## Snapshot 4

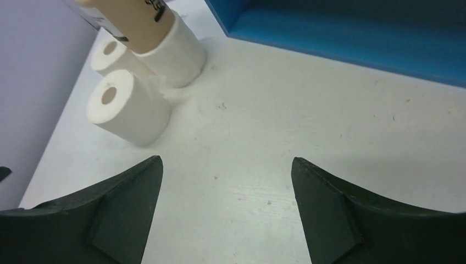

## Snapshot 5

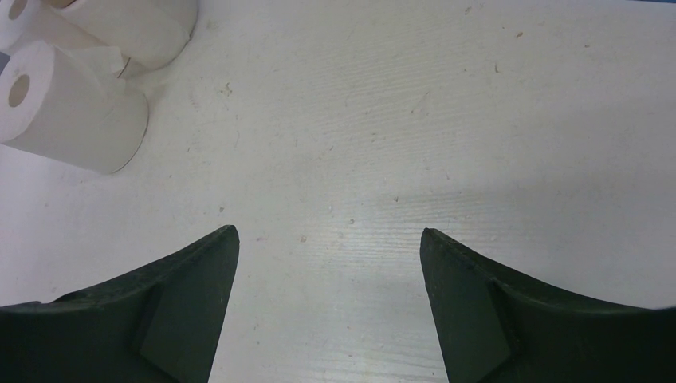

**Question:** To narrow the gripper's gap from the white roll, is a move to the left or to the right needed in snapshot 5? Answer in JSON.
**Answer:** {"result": "left"}

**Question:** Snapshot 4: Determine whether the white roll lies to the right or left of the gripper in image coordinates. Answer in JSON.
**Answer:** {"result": "left"}

